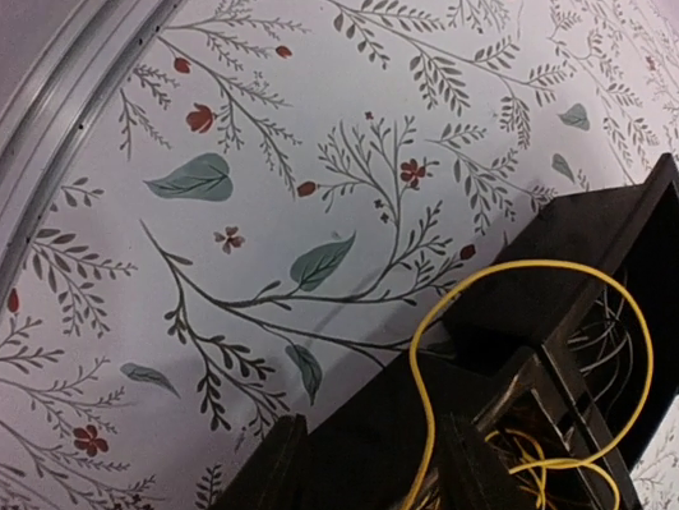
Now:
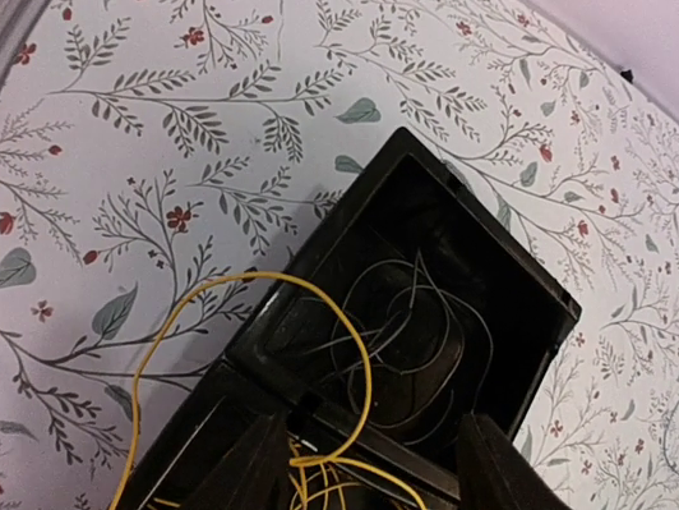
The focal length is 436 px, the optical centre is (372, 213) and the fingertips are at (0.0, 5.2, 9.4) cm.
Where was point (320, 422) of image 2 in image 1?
[583, 425]
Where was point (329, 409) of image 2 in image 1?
[592, 413]
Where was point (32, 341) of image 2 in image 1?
[205, 274]
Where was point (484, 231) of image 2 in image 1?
out of view
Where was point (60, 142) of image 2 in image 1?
[291, 45]
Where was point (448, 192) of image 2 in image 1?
out of view
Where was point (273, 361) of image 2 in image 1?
[568, 357]
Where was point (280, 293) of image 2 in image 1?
[592, 291]
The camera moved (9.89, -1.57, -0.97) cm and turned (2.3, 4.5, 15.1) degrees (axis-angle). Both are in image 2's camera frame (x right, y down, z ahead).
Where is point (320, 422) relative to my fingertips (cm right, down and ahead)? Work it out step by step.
Match in image 1: (583, 425)
Lens distortion: too large to triangulate
Estimated depth ≈ 14.2 cm
Right of the camera ≈ -1.8 cm
Down from the camera ≈ 7.4 cm
From the fingertips = (right, down, depth) - fingertips = (-1.8, 7.4, 14.2) - (0.0, 5.2, 9.4) = (-1.8, 2.2, 4.8) cm
If I closed now, would that point be between the fingertips? no
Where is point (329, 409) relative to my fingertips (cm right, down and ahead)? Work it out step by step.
Match in image 1: (592, 413)
Lens distortion: too large to triangulate
Estimated depth ≈ 14.4 cm
Right of the camera ≈ -1.5 cm
Down from the camera ≈ 7.0 cm
From the fingertips = (right, down, depth) - fingertips = (-1.5, 7.0, 14.4) - (0.0, 5.2, 9.4) = (-1.5, 1.8, 5.0) cm
If I closed now, would that point be between the fingertips? no
